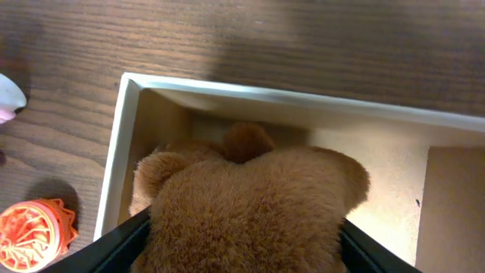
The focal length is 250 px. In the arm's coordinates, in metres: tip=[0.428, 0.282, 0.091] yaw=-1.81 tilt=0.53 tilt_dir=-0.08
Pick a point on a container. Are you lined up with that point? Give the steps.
Container: at (226, 92)
Where the gripper would land: (239, 225)
Error right in the image ≈ -0.006 m
Error up in the image ≈ 0.052 m
Image right, in the arm's axes = (cos(yaw), sin(yaw)) = (cos(-1.81), sin(-1.81)) = (-0.237, -0.972)
Image up, in the arm's axes = (-sin(yaw), cos(yaw)) = (0.972, -0.237)
Move = error right × image right + error up × image up = -0.006 × (-0.237, -0.972) + 0.052 × (0.972, -0.237) = (0.052, -0.006) m
Goal = tip + move = (0.428, 0.282) + (0.052, -0.006) = (0.480, 0.276) m
Distance to move = √(0.052² + (-0.006)²) = 0.052 m
Lined up (within 0.02 m)? 0.052 ≥ 0.02, so no
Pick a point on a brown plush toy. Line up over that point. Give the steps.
Brown plush toy: at (250, 198)
Where the gripper would land: (239, 225)
Error right in the image ≈ 0.006 m
Error up in the image ≈ 0.014 m
Image right, in the arm's axes = (cos(yaw), sin(yaw)) = (cos(-1.81), sin(-1.81)) = (-0.237, -0.972)
Image up, in the arm's axes = (-sin(yaw), cos(yaw)) = (0.972, -0.237)
Move = error right × image right + error up × image up = 0.006 × (-0.237, -0.972) + 0.014 × (0.972, -0.237) = (0.012, -0.009) m
Goal = tip + move = (0.428, 0.282) + (0.012, -0.009) = (0.440, 0.273) m
Distance to move = √(0.012² + (-0.009)²) = 0.015 m
Lined up already (within 0.02 m)? 0.015 < 0.02, so yes
